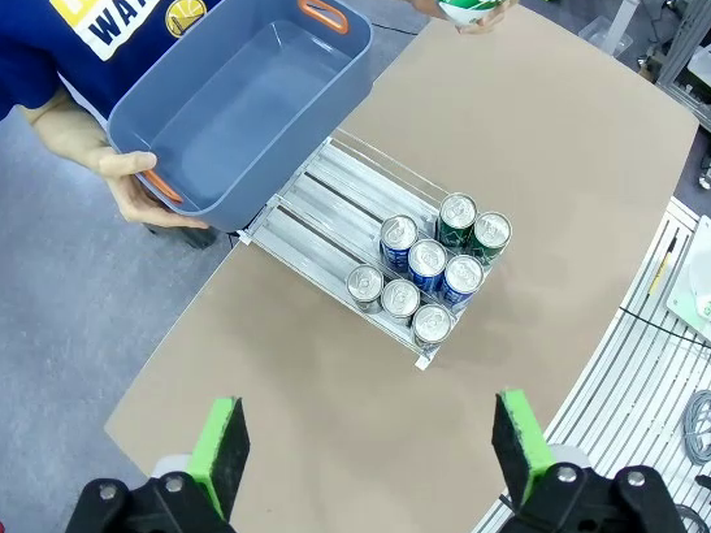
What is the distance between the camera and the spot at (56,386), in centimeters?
Approx. 166.9 centimeters
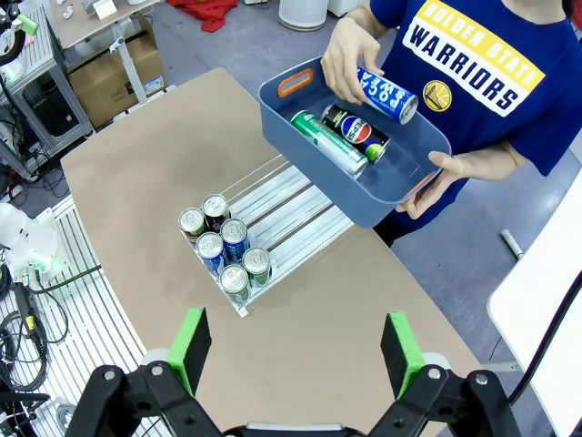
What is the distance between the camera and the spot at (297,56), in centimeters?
Approx. 220.7 centimeters
